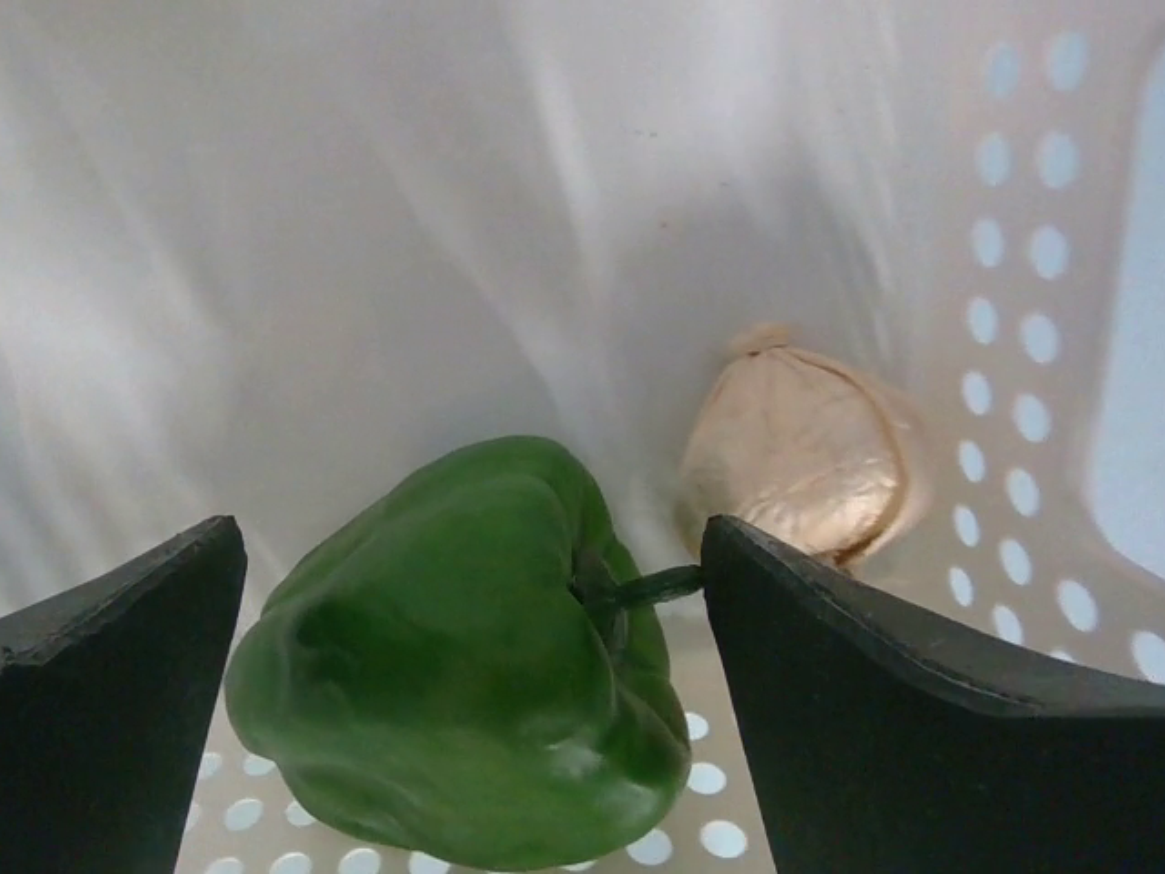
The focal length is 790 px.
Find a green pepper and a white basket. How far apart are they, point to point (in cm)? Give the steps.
Green pepper: at (461, 656), depth: about 12.6 cm
White basket: at (243, 219), depth: about 16.7 cm
Difference in the image plane: about 9.5 cm
Depth difference = 16.7 - 12.6 = 4.1 cm
Total distance = sqrt(difference in the image plane^2 + depth difference^2) = sqrt(9.5^2 + 4.1^2) = 10.3 cm
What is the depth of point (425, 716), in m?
0.125
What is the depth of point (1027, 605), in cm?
14.6
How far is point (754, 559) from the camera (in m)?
0.121
